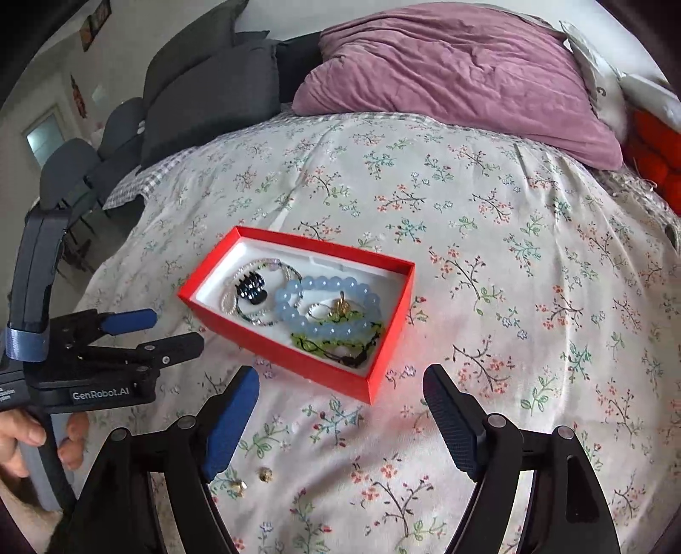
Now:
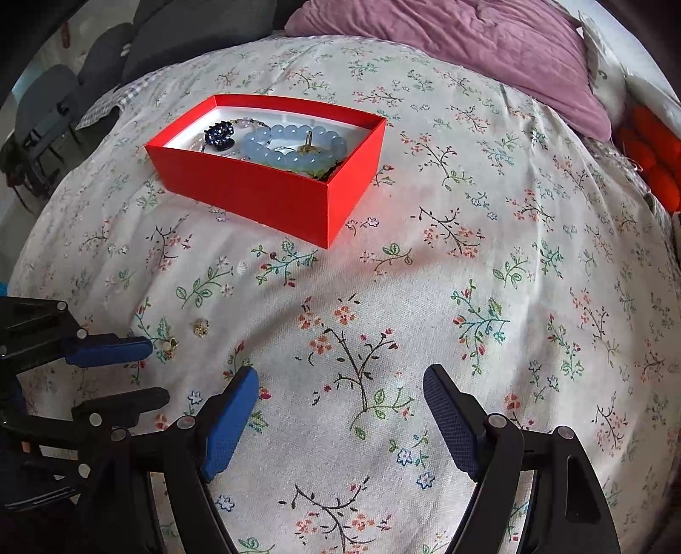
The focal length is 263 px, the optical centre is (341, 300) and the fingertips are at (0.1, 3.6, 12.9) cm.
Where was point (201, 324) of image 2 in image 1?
[265, 471]
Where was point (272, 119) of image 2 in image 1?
[299, 260]
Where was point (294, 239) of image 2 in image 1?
[339, 396]
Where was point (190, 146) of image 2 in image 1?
[222, 296]
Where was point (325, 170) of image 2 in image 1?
[363, 342]
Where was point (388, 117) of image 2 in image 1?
[414, 230]
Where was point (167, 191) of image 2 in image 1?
[208, 329]
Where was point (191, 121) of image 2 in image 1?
[218, 259]
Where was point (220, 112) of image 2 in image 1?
[245, 246]
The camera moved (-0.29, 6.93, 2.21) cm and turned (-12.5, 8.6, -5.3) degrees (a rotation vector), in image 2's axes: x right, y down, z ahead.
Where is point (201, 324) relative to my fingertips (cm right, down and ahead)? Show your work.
In image 1: (265, 471)
Lens distortion: too large to triangulate
Depth by eye ≈ 14.7 cm
Right of the camera ≈ -8.7 cm
Down from the camera ≈ 1.5 cm
From the fingertips = (right, down, depth) − fingertips = (-8.7, 1.5, 14.7) − (0.1, 3.6, 12.9) = (-8.8, -2.1, 1.8) cm
Is that point where the fingertips would close? no
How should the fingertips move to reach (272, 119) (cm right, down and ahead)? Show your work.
In image 1: (299, 260)
Lens distortion: too large to triangulate
Depth by eye ≈ 17.7 cm
Right of the camera ≈ -5.8 cm
Down from the camera ≈ -15.1 cm
From the fingertips = (right, down, depth) − fingertips = (-5.8, -15.1, 17.7) − (0.1, 3.6, 12.9) = (-5.9, -18.7, 4.8) cm
Is that point where the fingertips would close? no
